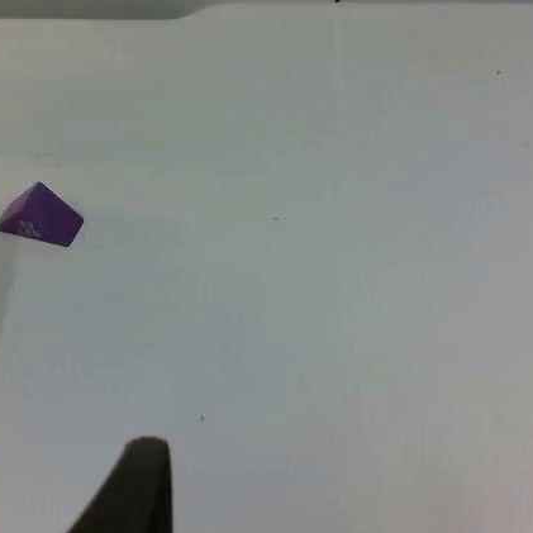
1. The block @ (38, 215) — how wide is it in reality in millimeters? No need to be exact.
35 millimetres
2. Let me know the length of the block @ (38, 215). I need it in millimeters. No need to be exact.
50 millimetres
